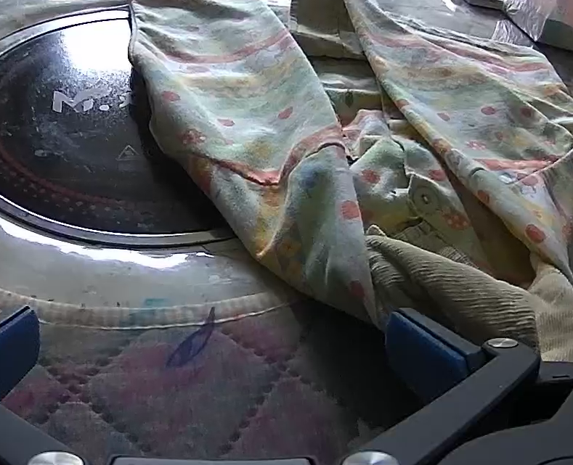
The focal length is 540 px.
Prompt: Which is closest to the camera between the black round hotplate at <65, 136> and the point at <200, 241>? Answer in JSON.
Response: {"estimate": "point at <200, 241>"}

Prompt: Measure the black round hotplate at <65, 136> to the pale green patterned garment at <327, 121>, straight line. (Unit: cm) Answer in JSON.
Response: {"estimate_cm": 14.0}

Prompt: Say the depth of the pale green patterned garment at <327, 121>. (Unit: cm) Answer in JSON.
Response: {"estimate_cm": 26.6}

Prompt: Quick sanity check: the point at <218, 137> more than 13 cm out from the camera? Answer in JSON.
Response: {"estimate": true}

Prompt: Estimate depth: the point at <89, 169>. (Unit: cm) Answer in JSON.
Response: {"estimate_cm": 25.6}

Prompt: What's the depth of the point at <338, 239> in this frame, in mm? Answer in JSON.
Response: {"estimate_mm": 208}

